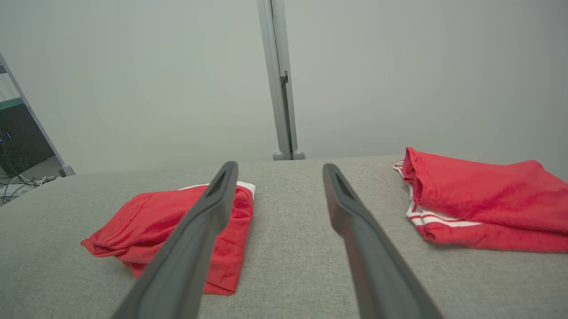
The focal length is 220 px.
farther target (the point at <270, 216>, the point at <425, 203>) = point at <270, 216>
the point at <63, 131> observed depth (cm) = 85.3
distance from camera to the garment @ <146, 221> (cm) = 23.1
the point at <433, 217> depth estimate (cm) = 23.4
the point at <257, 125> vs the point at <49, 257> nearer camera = point at <49, 257>
